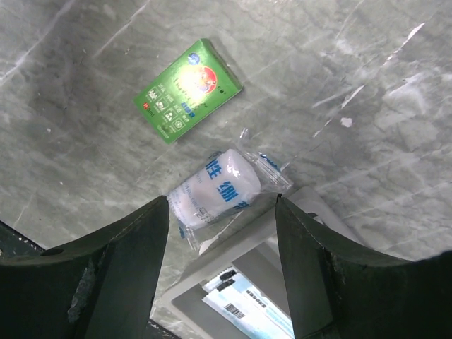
**Test item: indicate whether the small green box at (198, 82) is located left or right of the gripper.**
left

**Along the direction of approach, how far does the small green box lie ahead of the tips?**
approx. 5.6 cm

